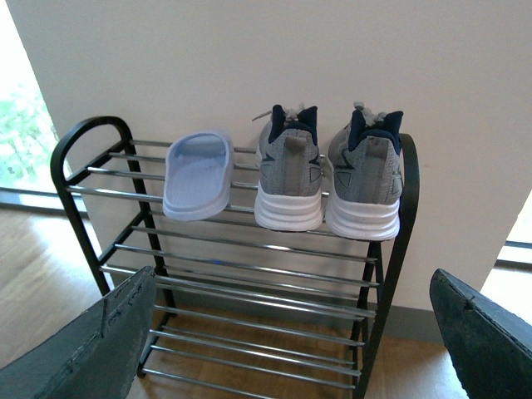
* **object width the slipper:** 9.2 cm.
* **object width the shoe near (x=288, y=195):** 7.0 cm.
* **length of the shoe near (x=288, y=195):** 14.4 cm.
* **range to the slipper:** 49.4 cm.
